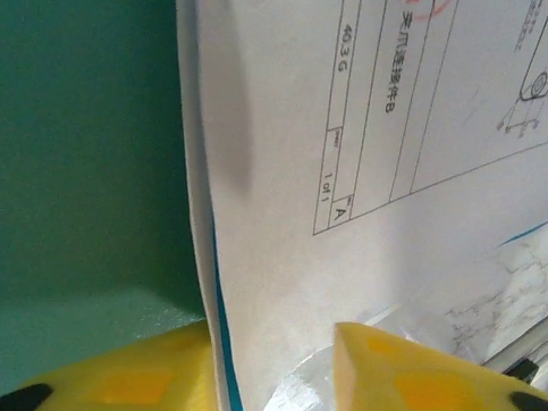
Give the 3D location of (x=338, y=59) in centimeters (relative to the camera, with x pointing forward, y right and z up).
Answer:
(8.4, 1.2, 2.8)

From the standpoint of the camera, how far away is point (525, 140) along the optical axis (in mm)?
149

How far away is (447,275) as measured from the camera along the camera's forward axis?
0.547 ft

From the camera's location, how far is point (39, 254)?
0.072 meters

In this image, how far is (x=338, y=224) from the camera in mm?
110

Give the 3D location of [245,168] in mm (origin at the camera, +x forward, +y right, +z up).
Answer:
(83, -5, 7)

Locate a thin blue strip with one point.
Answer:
(225, 321)

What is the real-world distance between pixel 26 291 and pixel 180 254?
28mm

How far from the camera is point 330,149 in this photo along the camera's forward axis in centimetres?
9.5

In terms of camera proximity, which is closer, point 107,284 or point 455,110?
point 107,284

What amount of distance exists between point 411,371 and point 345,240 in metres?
0.049

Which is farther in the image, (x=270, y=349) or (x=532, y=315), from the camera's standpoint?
(x=532, y=315)

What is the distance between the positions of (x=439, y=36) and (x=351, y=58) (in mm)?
26

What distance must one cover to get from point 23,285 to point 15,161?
2.2 cm

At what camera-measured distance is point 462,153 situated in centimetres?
12.9

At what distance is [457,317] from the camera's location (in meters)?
0.200

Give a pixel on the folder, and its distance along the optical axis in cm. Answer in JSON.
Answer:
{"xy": [41, 117], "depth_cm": 6.2}

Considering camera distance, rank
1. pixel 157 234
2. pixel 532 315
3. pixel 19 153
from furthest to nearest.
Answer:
pixel 532 315 > pixel 157 234 > pixel 19 153

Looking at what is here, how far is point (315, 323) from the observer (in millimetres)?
129
